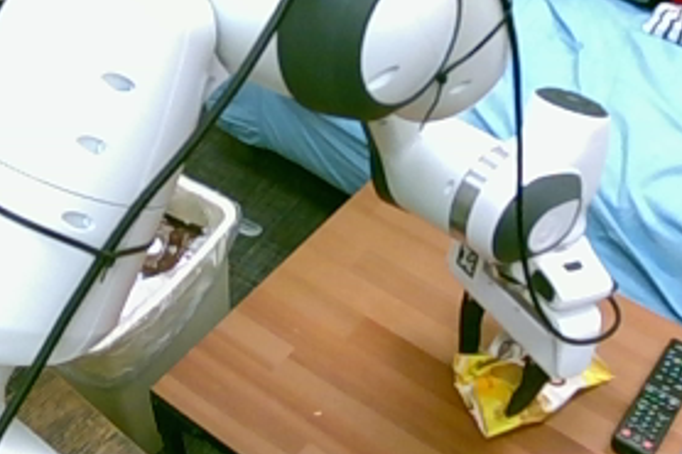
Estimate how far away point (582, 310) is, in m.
0.881
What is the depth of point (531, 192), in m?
0.779
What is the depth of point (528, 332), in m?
0.931
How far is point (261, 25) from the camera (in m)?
0.445
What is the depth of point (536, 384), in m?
0.956
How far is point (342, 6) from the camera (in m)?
0.418
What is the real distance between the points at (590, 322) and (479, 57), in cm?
38.6
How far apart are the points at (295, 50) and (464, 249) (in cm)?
61.3
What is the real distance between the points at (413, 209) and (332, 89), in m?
0.426
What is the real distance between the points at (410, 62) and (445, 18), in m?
0.027
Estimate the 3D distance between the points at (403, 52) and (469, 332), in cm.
65.3
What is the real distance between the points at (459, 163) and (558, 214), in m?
0.092
